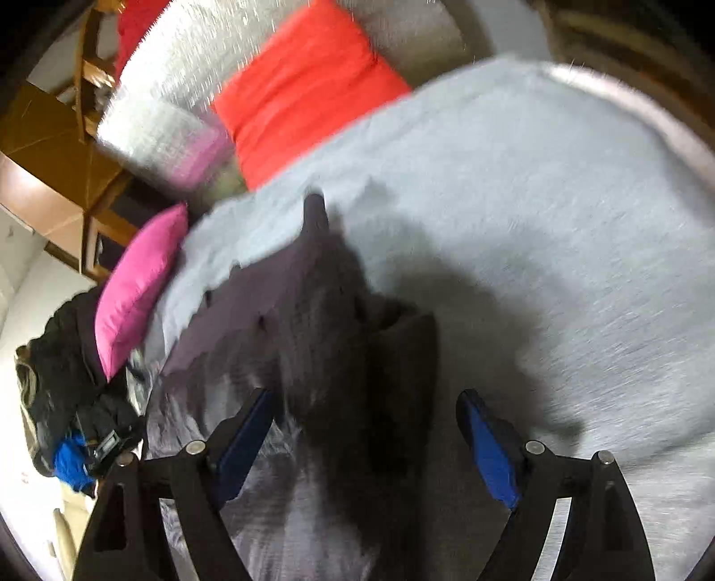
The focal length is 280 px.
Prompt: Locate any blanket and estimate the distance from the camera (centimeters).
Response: (536, 201), 12.1 cm

